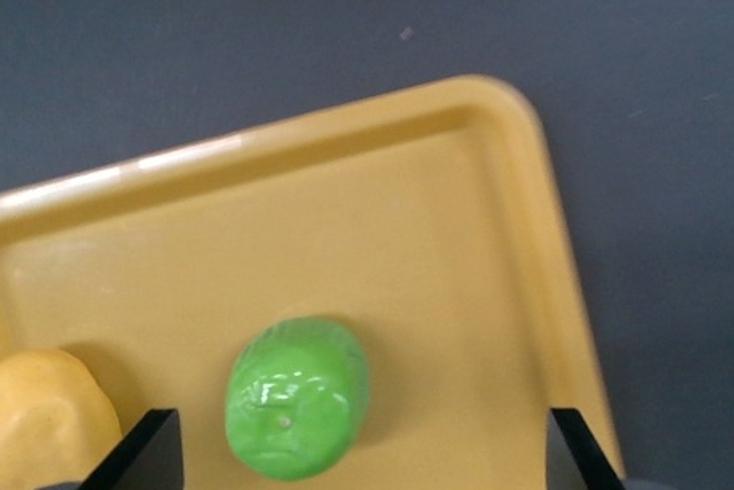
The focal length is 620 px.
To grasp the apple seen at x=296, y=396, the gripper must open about 6.7 cm.
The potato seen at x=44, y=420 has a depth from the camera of 29.3 cm.
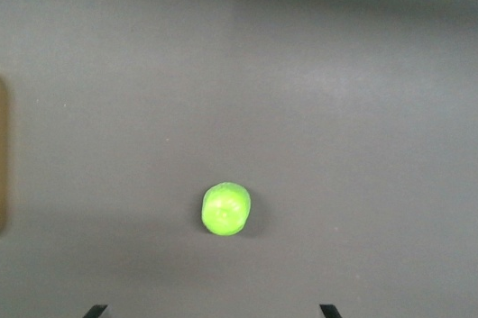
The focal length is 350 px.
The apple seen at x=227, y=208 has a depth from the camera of 48.0 cm.
